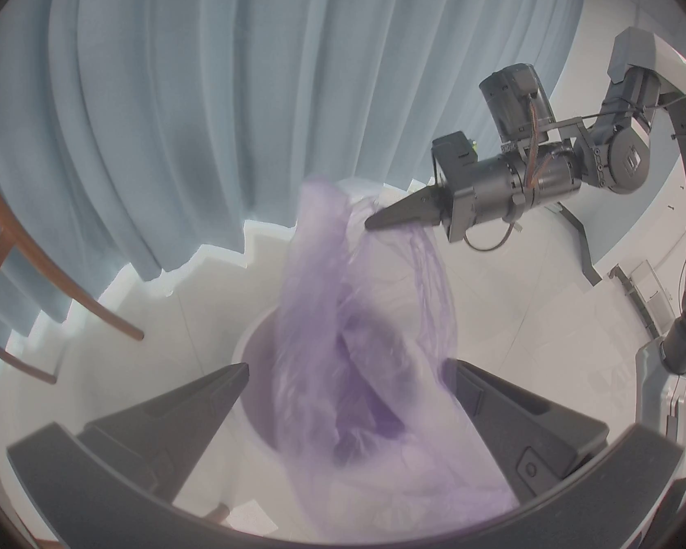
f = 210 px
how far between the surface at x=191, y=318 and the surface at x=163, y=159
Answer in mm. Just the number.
357
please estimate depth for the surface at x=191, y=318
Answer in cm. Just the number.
43.7
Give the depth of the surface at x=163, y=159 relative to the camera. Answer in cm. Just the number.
29.4
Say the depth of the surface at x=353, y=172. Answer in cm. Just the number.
59.8
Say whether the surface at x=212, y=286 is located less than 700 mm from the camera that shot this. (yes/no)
Yes.
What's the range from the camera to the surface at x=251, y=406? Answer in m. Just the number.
0.211
